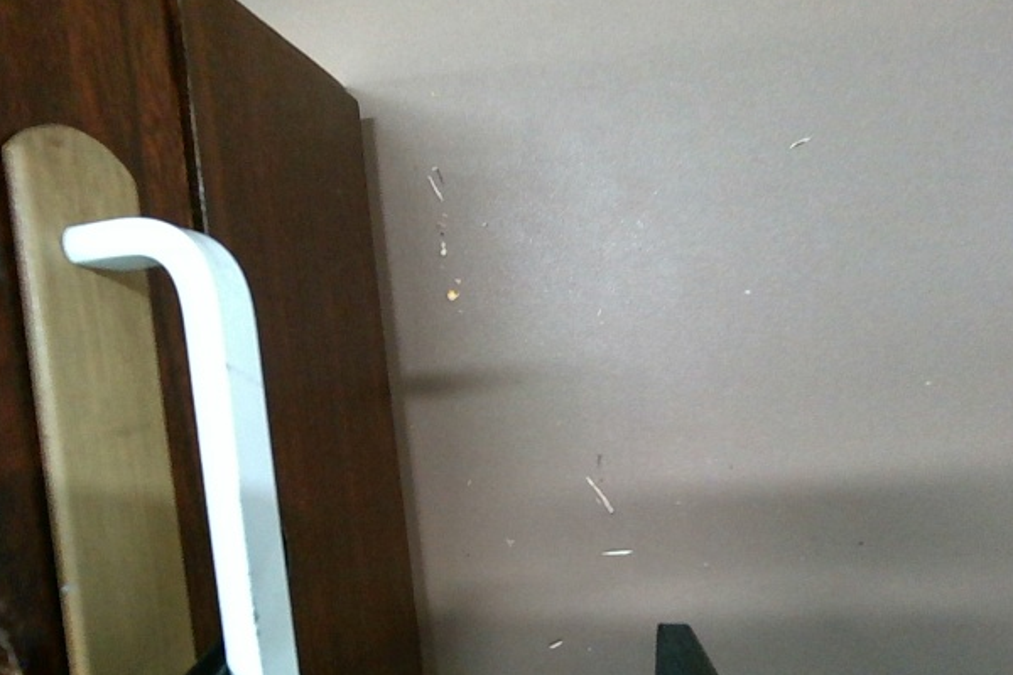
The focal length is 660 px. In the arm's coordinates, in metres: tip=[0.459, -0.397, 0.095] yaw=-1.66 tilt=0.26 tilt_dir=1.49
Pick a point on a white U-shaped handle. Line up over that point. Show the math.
White U-shaped handle: at (210, 284)
Spot straight below the gripper: (548, 523)
Offset right in the picture ≈ -0.037 m
Offset up in the picture ≈ 0.087 m
Picture right, in the arm's axes = (cos(yaw), sin(yaw)) = (cos(-1.66), sin(-1.66)) = (-0.089, -0.996)
Picture up, in the arm's axes = (-sin(yaw), cos(yaw)) = (0.996, -0.089)
Move = offset right · picture right + offset up · picture up = -0.037 · (-0.089, -0.996) + 0.087 · (0.996, -0.089) = (0.090, 0.029) m
New position = tip + move = (0.459, -0.397) + (0.090, 0.029) = (0.549, -0.368) m
Distance to move = √(0.090² + 0.029²) = 0.095 m
Lined up to begin with (within 0.02 m)? 0.095 ≥ 0.02, so no
